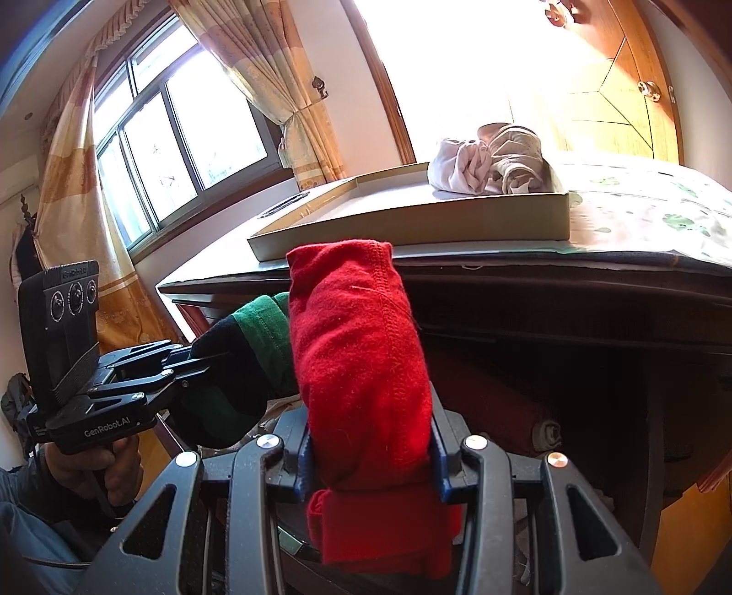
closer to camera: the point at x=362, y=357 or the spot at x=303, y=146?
The point at x=362, y=357
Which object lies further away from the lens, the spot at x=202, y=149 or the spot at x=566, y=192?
The spot at x=202, y=149
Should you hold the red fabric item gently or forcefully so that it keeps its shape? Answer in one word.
Gently
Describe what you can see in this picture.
A gripper holds a piece of red fabric in front of a table with rolled light-coloured cloth items in a shallow box, while a person on the left uses another gripper to hold a dark and green cloth item near a curtained window.
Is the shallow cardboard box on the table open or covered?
The box is open at the top.
